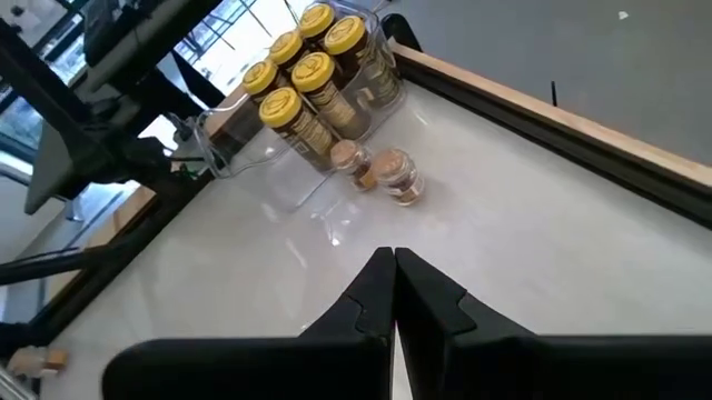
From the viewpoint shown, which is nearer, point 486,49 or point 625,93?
point 625,93

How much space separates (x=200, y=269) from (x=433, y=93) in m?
0.396

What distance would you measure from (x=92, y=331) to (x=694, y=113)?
1610 mm

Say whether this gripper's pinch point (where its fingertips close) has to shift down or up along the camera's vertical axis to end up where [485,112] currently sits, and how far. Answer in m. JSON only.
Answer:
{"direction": "up", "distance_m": 0.114}

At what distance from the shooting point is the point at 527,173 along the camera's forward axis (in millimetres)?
340

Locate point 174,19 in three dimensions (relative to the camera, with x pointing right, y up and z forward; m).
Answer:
(-0.383, 0.371, 0.730)

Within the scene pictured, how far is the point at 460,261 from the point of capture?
0.332 m

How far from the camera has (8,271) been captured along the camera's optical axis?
525 mm

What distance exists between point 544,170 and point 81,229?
320.3 centimetres

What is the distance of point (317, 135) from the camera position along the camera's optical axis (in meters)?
0.424

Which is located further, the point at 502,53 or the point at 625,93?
the point at 502,53

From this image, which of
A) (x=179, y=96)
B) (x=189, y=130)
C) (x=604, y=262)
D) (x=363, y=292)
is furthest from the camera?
(x=179, y=96)

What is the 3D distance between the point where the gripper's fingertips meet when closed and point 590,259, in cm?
24.2

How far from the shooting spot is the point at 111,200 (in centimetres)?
261.1

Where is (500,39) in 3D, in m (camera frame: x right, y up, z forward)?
(0.630, 0.740, 1.644)

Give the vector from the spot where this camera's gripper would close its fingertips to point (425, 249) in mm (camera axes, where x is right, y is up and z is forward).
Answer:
(52, -29, 246)

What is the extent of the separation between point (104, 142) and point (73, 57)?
2.694 metres

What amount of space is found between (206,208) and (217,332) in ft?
0.716

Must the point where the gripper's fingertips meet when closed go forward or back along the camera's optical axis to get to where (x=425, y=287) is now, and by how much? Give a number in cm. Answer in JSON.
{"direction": "back", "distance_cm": 3.2}

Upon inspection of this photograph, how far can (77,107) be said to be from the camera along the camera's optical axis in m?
0.487

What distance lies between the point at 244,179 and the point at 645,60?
1.440 meters

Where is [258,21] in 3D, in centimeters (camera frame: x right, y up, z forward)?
(-83.6, 145.0, 290.1)

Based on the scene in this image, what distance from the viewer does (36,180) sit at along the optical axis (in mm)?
874

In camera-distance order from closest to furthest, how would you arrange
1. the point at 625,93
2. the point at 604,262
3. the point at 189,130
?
the point at 604,262
the point at 189,130
the point at 625,93

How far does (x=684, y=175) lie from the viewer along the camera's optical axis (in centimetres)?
26.6

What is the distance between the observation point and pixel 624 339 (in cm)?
3.5

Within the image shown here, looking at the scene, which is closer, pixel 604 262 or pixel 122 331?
pixel 604 262
